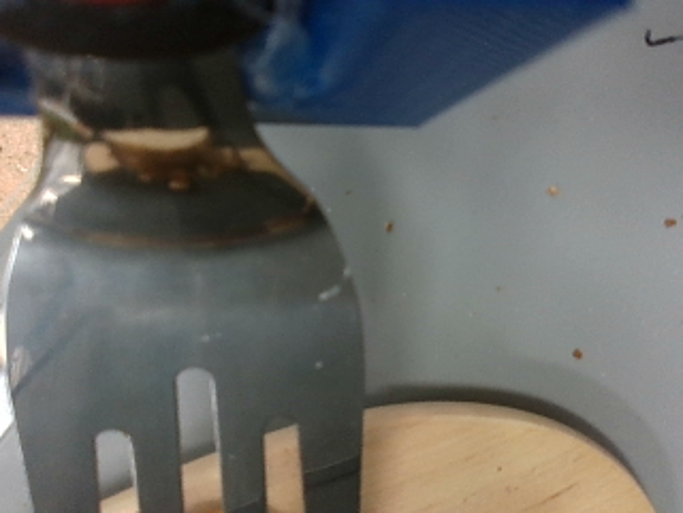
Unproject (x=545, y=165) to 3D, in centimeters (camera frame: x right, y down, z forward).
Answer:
(4.5, -2.1, 15.3)

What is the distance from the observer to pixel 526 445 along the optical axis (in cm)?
14.5

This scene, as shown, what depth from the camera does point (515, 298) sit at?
15.7 cm

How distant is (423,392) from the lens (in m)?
0.156

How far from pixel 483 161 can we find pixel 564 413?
6.6cm

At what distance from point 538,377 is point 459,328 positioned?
2.4 cm

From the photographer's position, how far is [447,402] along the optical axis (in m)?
0.146

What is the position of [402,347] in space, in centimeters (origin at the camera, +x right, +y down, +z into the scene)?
(1.2, 2.2, 15.4)

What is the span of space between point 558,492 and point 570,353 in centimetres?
3.3

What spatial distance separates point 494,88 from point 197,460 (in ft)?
0.343

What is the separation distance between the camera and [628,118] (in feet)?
0.506

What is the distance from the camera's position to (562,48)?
0.149m

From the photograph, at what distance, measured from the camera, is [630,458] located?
167 mm

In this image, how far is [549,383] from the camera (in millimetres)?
161

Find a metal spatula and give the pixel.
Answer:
(193,321)
